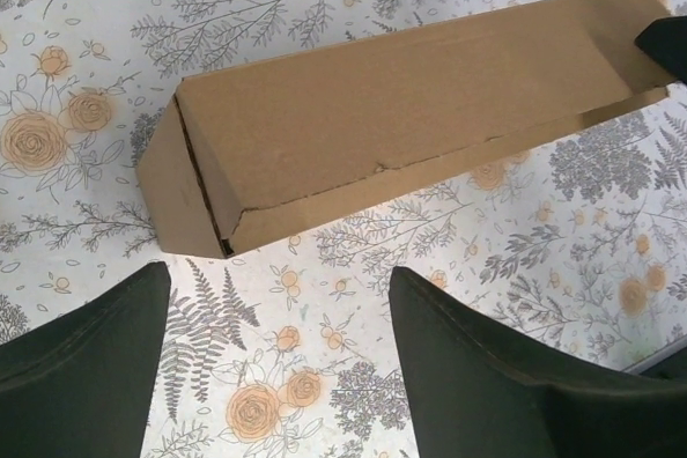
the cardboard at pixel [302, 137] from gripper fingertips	4.9 cm
